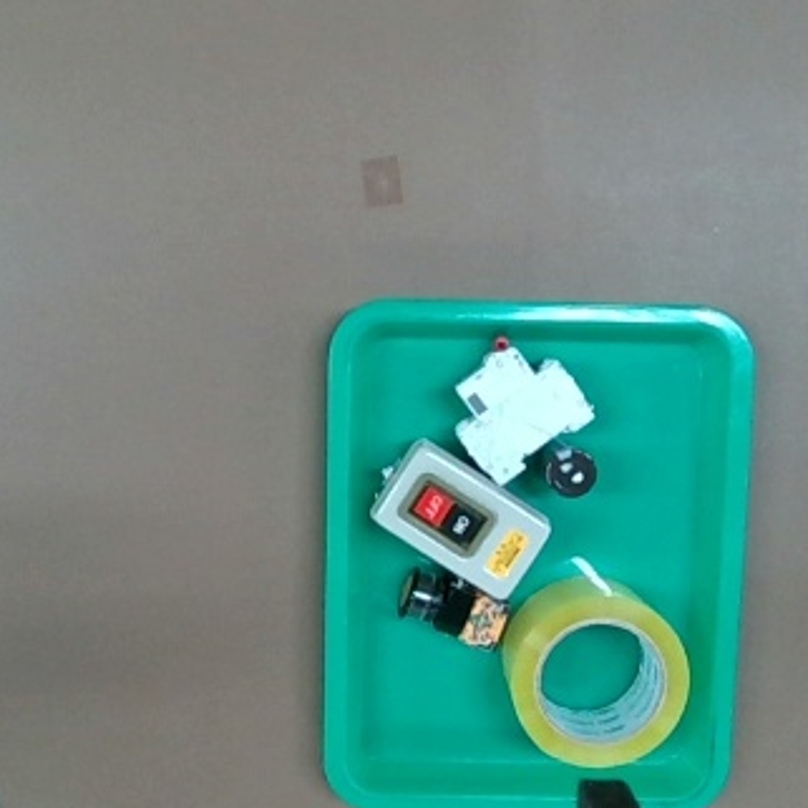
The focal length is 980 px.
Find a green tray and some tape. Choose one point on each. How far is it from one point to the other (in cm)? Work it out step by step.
Green tray: pixel (424, 731), depth: about 65.3 cm
Tape: pixel (607, 736), depth: about 61.7 cm
Difference across the image: about 11.4 cm
Depth difference = 65.3 - 61.7 = 3.6 cm
Straight-line distance = sqrt(difference across the image^2 + depth difference^2) = sqrt(11.4^2 + 3.6^2) = 12.0 cm
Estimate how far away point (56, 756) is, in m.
0.657
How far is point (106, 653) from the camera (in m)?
0.649
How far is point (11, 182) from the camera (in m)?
0.617
